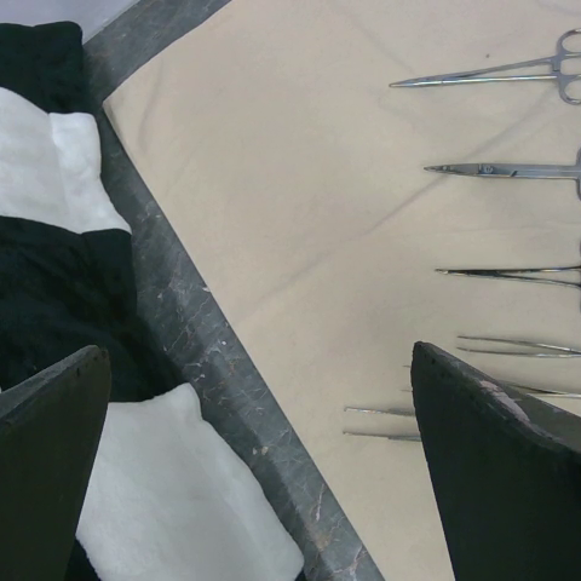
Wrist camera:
Query: Can you tell me the distance from the gripper's fingers to the slim steel scissor-handled instrument seen at (472, 75) (centimeters)?
Result: 38.2 cm
Query: What lateral offset do the fingertips have to make up to be aligned with the dark grey table strip seen at (183, 315) (centimeters)?
Result: Left 6.6 cm
Query: tcp to the dark grey table strip seen at (183, 315) along the approach axis, how far
(Unit: centimeters)
Result: 18.9 cm
